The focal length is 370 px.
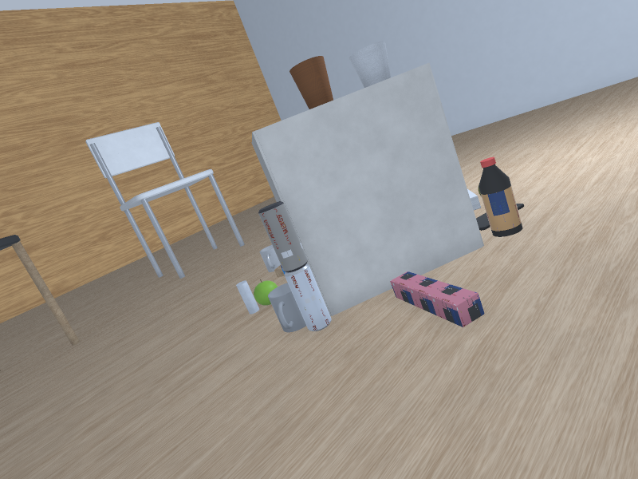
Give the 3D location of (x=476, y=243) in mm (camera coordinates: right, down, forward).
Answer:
(351, 8, 822)

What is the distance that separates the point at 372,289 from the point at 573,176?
0.718 m

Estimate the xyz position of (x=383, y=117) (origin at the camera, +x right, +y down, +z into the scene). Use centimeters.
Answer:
(12.9, -24.4, 74.0)

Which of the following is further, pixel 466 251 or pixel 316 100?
pixel 466 251

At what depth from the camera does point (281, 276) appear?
121.9 cm

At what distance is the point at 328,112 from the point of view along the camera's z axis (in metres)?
0.719

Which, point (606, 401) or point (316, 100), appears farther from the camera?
point (316, 100)

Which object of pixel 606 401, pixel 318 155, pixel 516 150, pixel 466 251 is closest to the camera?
pixel 606 401

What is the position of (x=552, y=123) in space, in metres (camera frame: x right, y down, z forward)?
(1.272, -0.633, 2.011)

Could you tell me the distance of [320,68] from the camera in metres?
0.728

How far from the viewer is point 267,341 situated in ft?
2.600

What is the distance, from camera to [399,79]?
28.87 inches

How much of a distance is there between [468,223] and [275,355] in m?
0.497

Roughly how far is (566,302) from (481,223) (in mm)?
443

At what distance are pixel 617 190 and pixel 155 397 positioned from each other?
109.8 centimetres

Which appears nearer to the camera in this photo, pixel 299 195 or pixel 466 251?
pixel 299 195

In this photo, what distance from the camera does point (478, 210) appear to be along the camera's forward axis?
1081mm

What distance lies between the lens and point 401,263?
797 millimetres

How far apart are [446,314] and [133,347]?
939 mm

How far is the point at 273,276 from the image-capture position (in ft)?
4.110

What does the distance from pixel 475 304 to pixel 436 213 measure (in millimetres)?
270

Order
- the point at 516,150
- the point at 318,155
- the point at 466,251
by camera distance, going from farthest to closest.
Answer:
the point at 516,150
the point at 466,251
the point at 318,155

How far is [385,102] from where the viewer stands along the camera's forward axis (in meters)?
0.736
